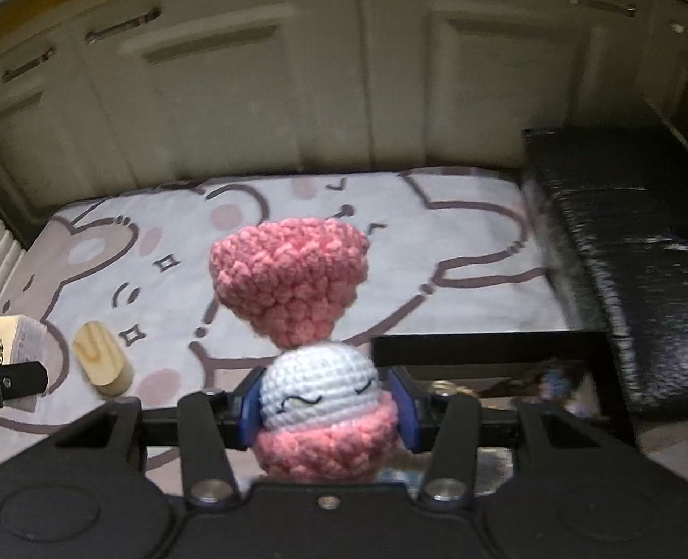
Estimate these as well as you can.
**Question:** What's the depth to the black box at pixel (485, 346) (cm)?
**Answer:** Around 28.8 centimetres.

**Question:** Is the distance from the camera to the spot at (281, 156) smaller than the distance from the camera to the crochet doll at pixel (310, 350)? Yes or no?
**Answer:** No.

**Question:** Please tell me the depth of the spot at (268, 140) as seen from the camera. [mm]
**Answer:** Around 484 millimetres.

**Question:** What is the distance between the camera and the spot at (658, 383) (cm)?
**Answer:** Around 23.3 centimetres.

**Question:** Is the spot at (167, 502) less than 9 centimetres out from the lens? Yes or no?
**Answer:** Yes.

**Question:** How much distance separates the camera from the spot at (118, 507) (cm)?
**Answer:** Around 4.6 centimetres.

